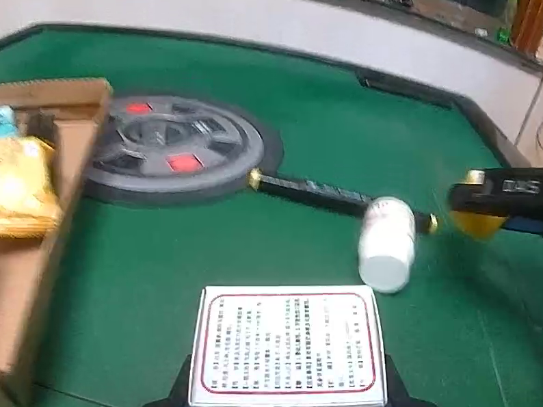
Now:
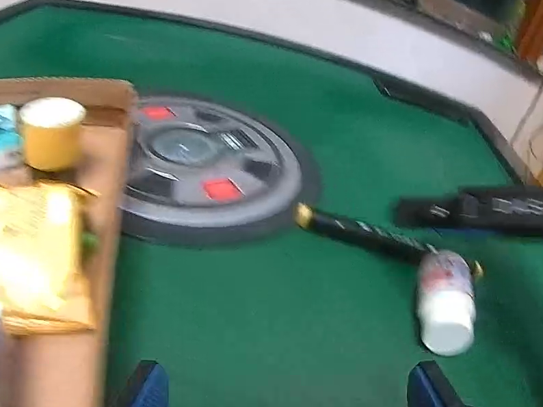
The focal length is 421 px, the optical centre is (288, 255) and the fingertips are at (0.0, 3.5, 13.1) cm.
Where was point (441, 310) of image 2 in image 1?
[374, 244]
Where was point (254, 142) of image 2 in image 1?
[222, 127]
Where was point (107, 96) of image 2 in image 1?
[89, 93]
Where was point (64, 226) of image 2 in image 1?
[37, 158]
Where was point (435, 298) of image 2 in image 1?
[371, 235]
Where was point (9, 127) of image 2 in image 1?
[6, 121]
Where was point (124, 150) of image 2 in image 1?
[98, 135]
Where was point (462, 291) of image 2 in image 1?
[400, 230]
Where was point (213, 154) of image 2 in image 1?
[182, 137]
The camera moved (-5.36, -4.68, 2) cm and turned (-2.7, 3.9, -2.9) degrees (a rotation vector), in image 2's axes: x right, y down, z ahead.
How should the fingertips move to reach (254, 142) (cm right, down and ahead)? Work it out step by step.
In image 1: (222, 127)
Lens distortion: small
Corrected for the turn = (222, 127) rotated by (2.7, -3.9, 2.9) degrees = (198, 99)
Shift in x = 198 - 254 = -56 px
Pixels from centre = 198 - 288 = -90 px
Depth = (focal length * move right - pixels from centre * move ahead) / shift = (421 * (-5.36) - (-90) * 2) / (-56) = (-2256.56 - (-180)) / (-56) = -2076.56 / (-56) = 37.1 cm
Right of the camera ≈ -3.1 cm
Down from the camera ≈ -10.2 cm
From the fingertips = (right, down, depth) - fingertips = (-3.1, -10.2, 37.1) - (0.0, 3.5, 13.1) = (-3.1, -13.7, 24.0) cm
Between the fingers? no
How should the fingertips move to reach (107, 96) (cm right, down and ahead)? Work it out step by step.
In image 1: (89, 93)
Lens distortion: too large to triangulate
Depth ≈ 29.3 cm
Right of the camera ≈ -14.3 cm
Down from the camera ≈ -12.5 cm
From the fingertips = (right, down, depth) - fingertips = (-14.3, -12.5, 29.3) - (0.0, 3.5, 13.1) = (-14.3, -16.0, 16.2) cm
Between the fingers? no
